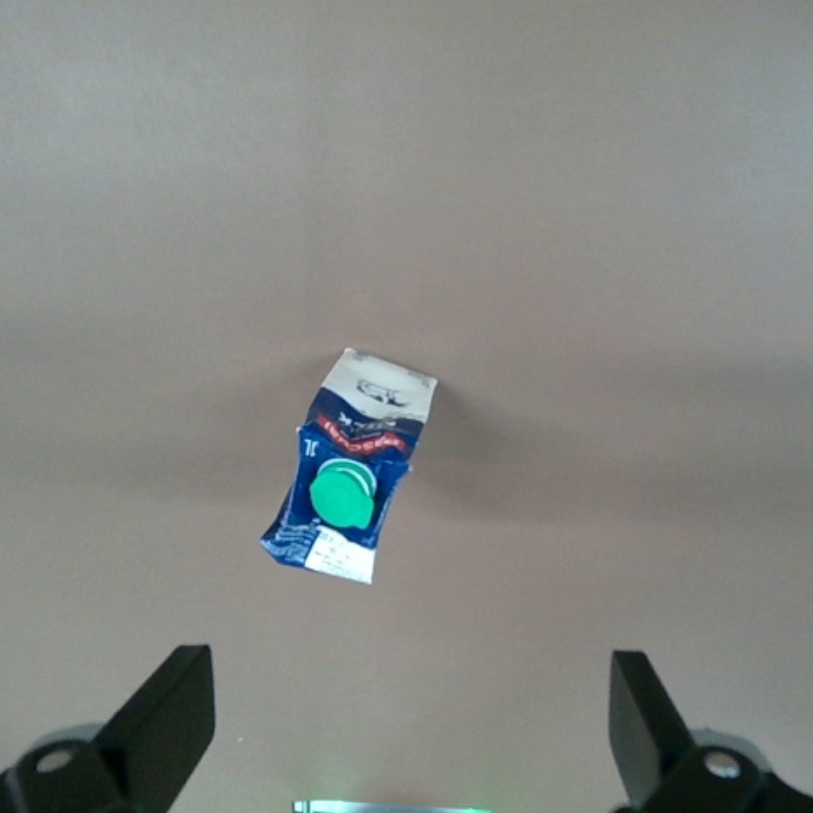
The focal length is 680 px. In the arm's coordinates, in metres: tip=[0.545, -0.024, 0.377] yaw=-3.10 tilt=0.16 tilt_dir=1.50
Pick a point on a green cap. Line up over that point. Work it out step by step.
Green cap: at (344, 487)
Where the gripper would land: (452, 367)
Error right in the image ≈ -0.050 m
Error up in the image ≈ -0.022 m
Image right, in the arm's axes = (cos(yaw), sin(yaw)) = (cos(-3.10), sin(-3.10)) = (-0.999, -0.042)
Image up, in the arm's axes = (-sin(yaw), cos(yaw)) = (0.042, -0.999)
Move = error right * image right + error up * image up = -0.050 * (-0.999, -0.042) + (-0.022) * (0.042, -0.999) = (0.049, 0.024) m
New position = tip + move = (0.545, -0.024) + (0.049, 0.024) = (0.594, 0.000) m
Distance to move = sqrt(0.049^2 + 0.024^2) = 0.055 m
Lined up to begin with (within 0.02 m)? 0.055 >= 0.02, so no
